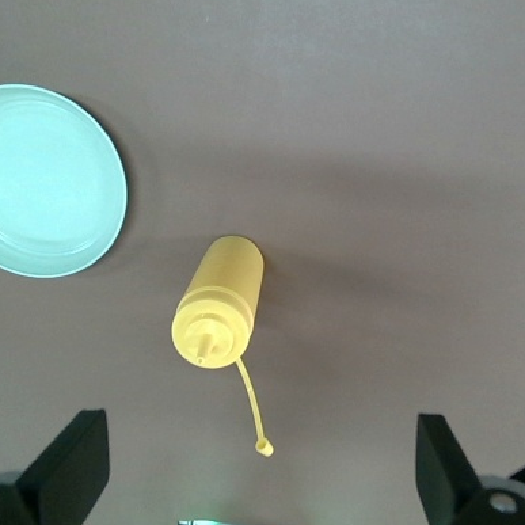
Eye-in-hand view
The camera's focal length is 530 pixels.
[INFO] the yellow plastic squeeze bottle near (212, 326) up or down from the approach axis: down
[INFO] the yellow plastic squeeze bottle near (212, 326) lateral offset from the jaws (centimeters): left by 6
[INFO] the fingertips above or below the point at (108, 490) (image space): above
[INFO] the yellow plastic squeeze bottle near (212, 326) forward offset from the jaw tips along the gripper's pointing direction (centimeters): 24
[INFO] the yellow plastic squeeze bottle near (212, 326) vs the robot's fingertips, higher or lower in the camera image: higher
